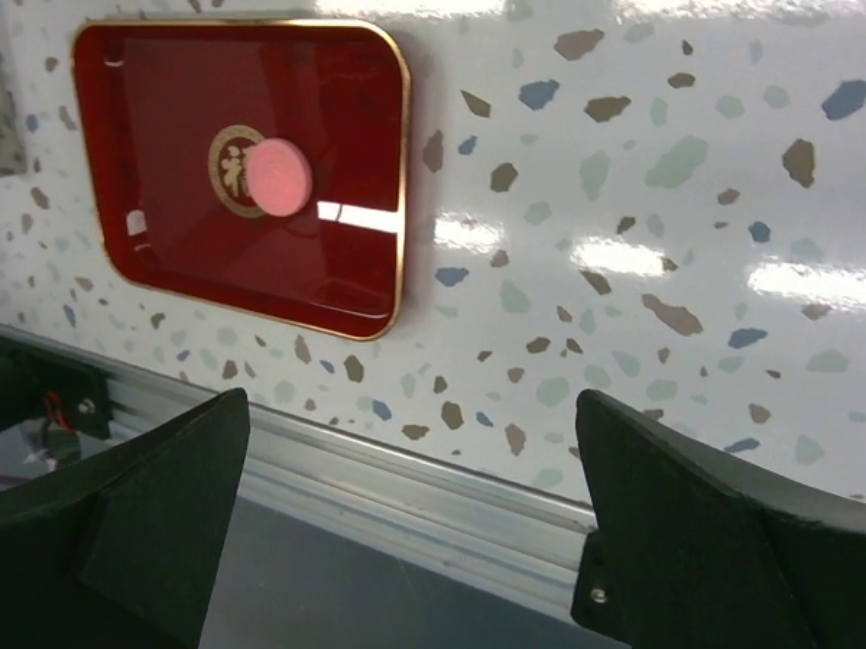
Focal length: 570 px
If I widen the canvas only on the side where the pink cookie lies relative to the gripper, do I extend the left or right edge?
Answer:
left
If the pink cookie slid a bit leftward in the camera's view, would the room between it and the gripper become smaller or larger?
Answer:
larger
